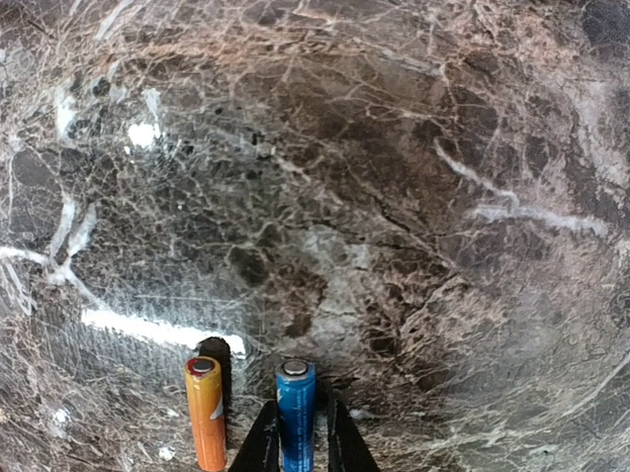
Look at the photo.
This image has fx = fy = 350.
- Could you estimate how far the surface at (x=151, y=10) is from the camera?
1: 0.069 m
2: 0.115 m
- 1
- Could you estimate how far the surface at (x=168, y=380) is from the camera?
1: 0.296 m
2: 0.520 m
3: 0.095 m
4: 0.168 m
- 3
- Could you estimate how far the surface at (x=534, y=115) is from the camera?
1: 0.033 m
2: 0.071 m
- 2
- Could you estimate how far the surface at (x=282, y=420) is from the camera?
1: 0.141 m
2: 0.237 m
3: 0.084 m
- 3
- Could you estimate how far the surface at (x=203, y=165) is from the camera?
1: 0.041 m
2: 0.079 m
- 2
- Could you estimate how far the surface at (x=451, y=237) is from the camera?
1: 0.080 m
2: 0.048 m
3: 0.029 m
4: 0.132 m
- 1
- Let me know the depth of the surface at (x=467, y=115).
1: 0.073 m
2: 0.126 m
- 1
